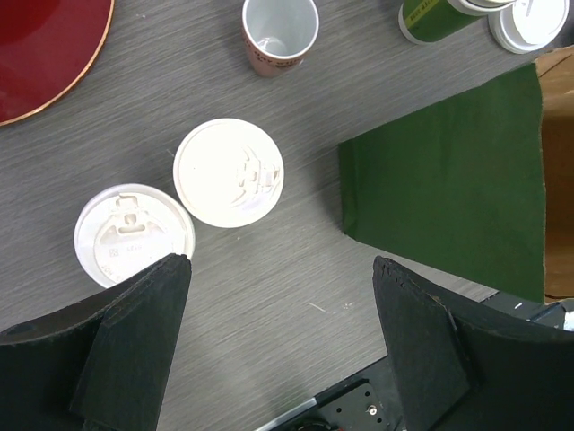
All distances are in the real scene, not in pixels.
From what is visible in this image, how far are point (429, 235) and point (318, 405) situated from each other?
0.953ft

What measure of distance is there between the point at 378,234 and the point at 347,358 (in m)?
0.185

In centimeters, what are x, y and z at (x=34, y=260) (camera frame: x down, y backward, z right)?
(4.6, -36.5, -26.6)

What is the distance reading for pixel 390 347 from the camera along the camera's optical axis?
12.4 cm

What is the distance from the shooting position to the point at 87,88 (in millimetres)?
363

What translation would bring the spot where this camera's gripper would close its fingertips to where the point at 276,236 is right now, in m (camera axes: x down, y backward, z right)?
(0.004, -0.259, -0.009)

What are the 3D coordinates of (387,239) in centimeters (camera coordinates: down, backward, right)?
(2.0, -31.7, 9.0)

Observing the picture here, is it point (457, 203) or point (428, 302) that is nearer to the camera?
point (428, 302)

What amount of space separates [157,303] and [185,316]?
1.008 ft

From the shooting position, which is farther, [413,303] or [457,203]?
[457,203]

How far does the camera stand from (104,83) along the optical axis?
365 millimetres

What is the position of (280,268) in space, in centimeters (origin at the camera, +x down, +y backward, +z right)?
(5.9, -41.2, -0.9)

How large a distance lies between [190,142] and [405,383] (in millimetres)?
228

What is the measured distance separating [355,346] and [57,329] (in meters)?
0.411

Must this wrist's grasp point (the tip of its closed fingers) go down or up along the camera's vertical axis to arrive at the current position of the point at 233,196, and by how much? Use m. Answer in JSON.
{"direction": "up", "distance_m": 0.035}

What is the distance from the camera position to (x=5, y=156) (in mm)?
354

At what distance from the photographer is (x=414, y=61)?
423mm

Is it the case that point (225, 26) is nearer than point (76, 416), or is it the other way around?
point (76, 416)

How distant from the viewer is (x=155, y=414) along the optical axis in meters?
0.111

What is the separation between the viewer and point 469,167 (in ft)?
0.681

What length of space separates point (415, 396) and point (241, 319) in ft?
1.073

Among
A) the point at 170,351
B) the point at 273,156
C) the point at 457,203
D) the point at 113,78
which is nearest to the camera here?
the point at 170,351

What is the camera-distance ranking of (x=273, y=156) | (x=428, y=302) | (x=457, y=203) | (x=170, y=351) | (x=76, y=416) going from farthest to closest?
1. (x=273, y=156)
2. (x=457, y=203)
3. (x=170, y=351)
4. (x=428, y=302)
5. (x=76, y=416)

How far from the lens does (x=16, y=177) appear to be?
357mm

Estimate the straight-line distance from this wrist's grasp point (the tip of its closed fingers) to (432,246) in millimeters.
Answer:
144

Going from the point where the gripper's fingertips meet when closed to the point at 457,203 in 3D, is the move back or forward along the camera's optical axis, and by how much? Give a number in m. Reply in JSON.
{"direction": "forward", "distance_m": 0.070}

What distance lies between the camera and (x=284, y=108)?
40.0 centimetres
